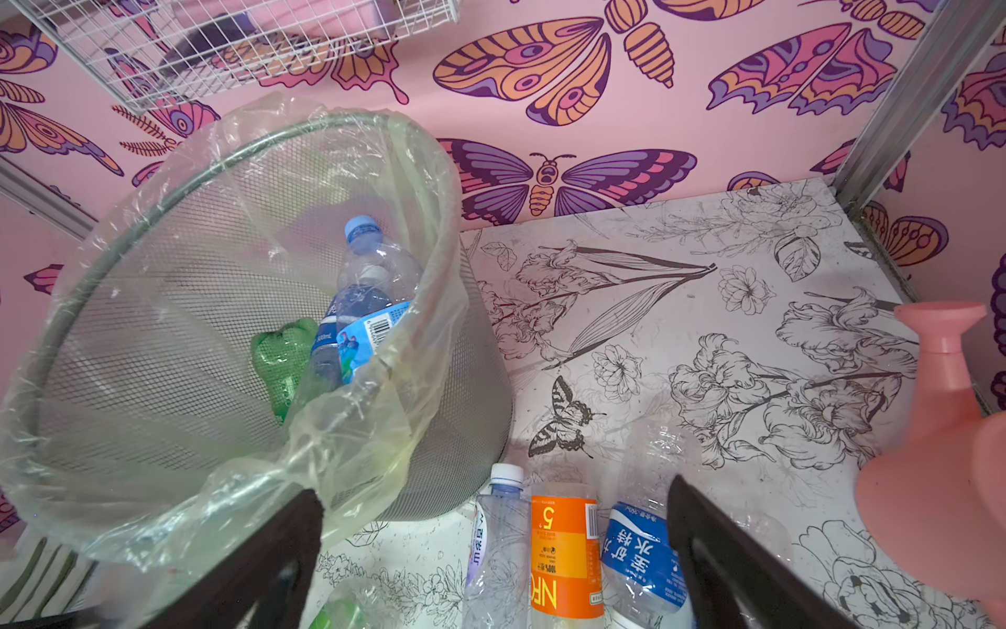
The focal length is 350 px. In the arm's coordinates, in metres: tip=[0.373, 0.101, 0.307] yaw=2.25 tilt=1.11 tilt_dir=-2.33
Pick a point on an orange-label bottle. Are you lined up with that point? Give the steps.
Orange-label bottle: at (564, 518)
Going straight down, the gripper lands at: (574, 560)
Offset right in the image: about -0.004 m
Offset up in the image: about 0.027 m
Image right, in the arm's axes = (cos(yaw), sin(yaw)) = (cos(2.25), sin(2.25)) = (-0.628, 0.778)
Image up, in the arm's axes = (-sin(yaw), cos(yaw)) = (-0.778, -0.628)
Move = offset right * image right + offset up * image up = -0.004 * (-0.628, 0.778) + 0.027 * (-0.778, -0.628) = (-0.018, -0.020) m
Goal = tip + move = (0.373, 0.101) + (-0.018, -0.020) = (0.355, 0.081) m
Distance to move = sqrt((-0.018)^2 + (-0.020)^2) = 0.027 m
Lined up (within 0.02 m)? 0.027 >= 0.02, so no
